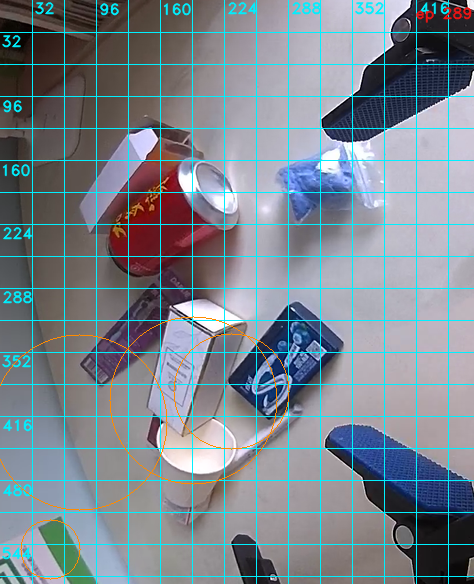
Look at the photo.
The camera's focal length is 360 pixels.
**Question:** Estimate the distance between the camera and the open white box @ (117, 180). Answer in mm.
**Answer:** 279 mm

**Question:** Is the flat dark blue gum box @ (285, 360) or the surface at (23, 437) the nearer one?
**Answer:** The flat dark blue gum box @ (285, 360)

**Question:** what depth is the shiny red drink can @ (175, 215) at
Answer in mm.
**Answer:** 248 mm

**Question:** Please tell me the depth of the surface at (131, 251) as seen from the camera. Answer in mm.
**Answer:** 279 mm

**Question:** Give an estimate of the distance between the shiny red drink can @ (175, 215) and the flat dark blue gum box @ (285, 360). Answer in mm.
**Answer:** 133 mm

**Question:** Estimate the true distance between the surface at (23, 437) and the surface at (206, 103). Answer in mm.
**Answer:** 544 mm

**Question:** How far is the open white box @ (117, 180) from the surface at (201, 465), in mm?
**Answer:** 256 mm

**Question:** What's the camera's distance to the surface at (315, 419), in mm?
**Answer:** 277 mm

